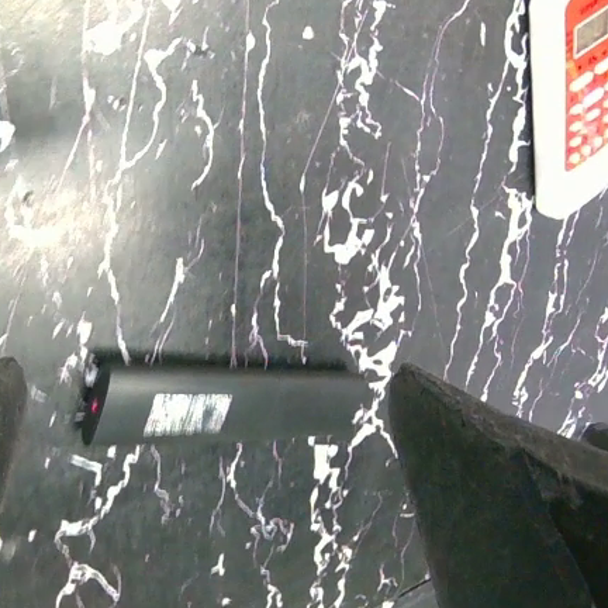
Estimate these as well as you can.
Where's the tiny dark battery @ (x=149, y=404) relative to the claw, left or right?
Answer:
Left
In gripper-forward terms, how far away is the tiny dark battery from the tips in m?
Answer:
About 0.047 m
